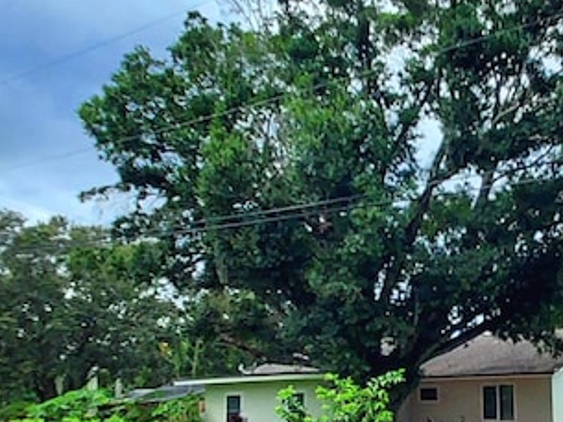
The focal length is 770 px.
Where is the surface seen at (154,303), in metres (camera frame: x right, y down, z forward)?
(-5.53, 4.02, 33.14)

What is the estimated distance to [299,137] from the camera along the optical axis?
15.1 meters

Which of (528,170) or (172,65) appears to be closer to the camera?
(528,170)

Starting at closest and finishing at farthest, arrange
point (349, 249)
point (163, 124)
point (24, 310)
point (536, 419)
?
point (349, 249) < point (163, 124) < point (536, 419) < point (24, 310)

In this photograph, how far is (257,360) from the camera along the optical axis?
22.1 metres

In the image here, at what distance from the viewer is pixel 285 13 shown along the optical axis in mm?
18532

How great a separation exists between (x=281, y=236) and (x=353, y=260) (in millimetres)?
1772

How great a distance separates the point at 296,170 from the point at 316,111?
1.24m

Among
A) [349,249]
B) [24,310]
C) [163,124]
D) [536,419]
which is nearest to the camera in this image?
[349,249]

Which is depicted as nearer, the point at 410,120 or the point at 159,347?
the point at 410,120

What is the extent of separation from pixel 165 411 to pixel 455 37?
534 inches

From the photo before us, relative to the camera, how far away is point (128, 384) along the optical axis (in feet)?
112

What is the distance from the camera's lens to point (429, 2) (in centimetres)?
1667

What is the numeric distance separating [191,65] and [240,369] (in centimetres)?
1298

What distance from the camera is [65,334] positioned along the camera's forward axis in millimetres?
30184

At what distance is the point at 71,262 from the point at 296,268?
7.98 m

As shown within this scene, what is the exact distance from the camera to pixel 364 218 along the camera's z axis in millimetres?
14854

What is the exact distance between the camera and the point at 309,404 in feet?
68.5

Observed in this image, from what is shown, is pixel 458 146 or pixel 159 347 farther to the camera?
pixel 159 347

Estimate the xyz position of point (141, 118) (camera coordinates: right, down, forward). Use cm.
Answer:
(-326, -212, 1804)

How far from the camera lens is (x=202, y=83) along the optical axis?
17894 millimetres

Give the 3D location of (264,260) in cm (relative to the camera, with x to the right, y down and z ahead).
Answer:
(-35, 105, 1606)

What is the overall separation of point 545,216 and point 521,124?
6.23 feet
